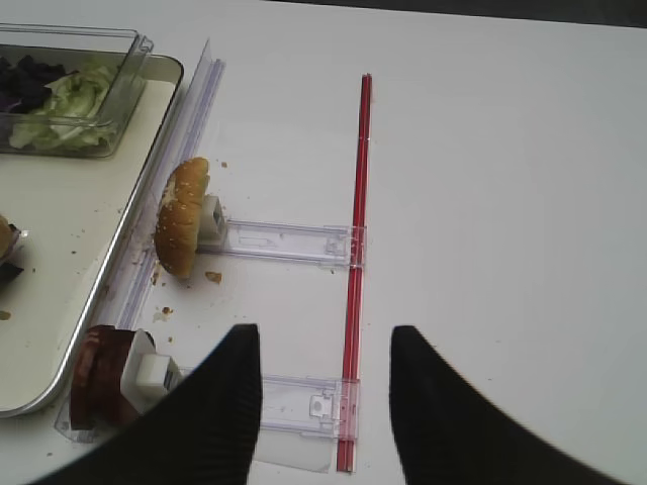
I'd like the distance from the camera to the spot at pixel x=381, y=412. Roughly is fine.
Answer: 33 centimeters from the camera.
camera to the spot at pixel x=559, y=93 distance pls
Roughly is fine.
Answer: I'd say 54 centimeters.
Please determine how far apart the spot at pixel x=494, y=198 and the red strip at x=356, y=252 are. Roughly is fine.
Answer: Looks like 14 centimeters.
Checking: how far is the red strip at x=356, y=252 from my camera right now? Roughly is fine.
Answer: I'd estimate 41 centimeters.
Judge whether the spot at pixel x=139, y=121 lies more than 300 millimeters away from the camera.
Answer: Yes.
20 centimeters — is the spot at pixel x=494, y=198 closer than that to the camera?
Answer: No.
